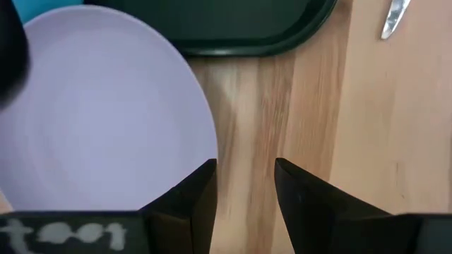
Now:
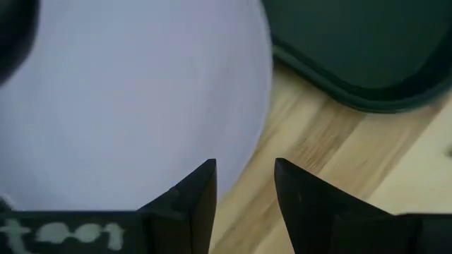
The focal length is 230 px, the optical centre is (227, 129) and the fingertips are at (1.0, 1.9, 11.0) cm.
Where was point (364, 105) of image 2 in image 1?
[287, 45]
